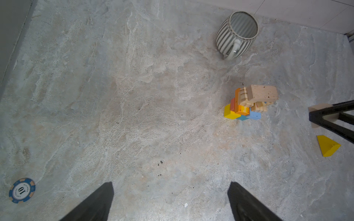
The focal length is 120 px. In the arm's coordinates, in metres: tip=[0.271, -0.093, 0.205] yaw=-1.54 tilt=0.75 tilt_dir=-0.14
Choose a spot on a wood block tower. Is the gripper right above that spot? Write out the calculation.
Wood block tower: at (254, 99)
Where the gripper would land: (155, 167)
Error right in the image ≈ 0.194 m
Error up in the image ≈ 0.126 m
Image right, in the arm's axes = (cos(yaw), sin(yaw)) = (cos(-1.54), sin(-1.54)) = (0.031, -1.000)
Image up, in the arm's axes = (-sin(yaw), cos(yaw)) = (1.000, 0.031)
Move = error right · image right + error up · image up = 0.194 · (0.031, -1.000) + 0.126 · (1.000, 0.031) = (0.132, -0.190) m
New position = tip + move = (0.271, -0.093) + (0.132, -0.190) = (0.403, -0.283) m
Distance to move = √(0.132² + (-0.190)²) = 0.231 m
Lined up (within 0.02 m)? 0.231 ≥ 0.02, so no
